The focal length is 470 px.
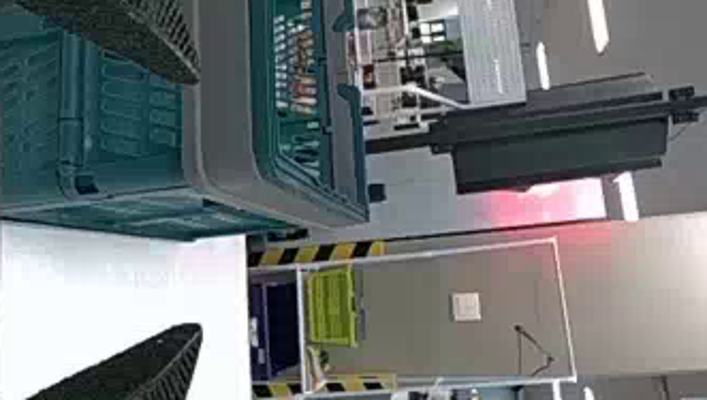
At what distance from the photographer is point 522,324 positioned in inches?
81.92

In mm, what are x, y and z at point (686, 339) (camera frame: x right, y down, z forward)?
(1460, 609, 1913)

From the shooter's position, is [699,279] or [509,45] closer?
[509,45]

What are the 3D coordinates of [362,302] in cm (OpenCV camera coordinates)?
(4.5, 49.3, 223.2)

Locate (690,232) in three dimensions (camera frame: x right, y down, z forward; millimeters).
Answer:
(1529, 145, 1980)

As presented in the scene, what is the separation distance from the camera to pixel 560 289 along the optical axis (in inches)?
78.11

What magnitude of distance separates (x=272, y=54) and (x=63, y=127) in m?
0.143

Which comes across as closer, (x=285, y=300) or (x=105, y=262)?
(x=105, y=262)

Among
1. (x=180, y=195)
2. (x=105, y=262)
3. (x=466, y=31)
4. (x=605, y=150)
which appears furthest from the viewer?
(x=466, y=31)

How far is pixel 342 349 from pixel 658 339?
1.436m

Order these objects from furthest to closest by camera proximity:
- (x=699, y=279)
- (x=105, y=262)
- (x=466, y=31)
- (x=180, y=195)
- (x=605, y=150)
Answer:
(x=699, y=279)
(x=466, y=31)
(x=605, y=150)
(x=105, y=262)
(x=180, y=195)

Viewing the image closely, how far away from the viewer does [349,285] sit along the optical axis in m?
1.976

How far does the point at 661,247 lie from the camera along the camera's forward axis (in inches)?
78.67

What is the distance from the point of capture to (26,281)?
0.417m

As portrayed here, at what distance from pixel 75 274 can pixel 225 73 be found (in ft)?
0.957

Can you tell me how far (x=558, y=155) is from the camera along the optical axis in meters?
1.516

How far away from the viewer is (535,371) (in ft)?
6.662

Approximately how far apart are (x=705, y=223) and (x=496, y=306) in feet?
3.332

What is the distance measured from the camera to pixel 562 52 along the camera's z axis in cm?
508.8

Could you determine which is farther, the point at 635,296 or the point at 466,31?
the point at 635,296

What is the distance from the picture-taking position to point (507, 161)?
154.8cm

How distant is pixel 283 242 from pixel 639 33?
3.087 metres

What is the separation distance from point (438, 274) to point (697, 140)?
1927mm
